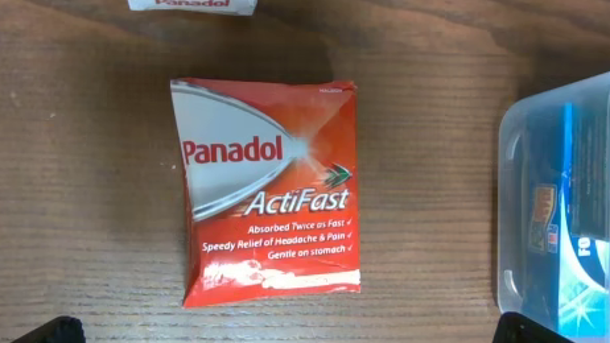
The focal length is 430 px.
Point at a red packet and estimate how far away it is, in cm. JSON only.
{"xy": [266, 132], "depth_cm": 15.4}
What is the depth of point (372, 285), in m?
0.199
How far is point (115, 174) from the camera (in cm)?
18.0
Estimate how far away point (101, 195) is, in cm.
17.9
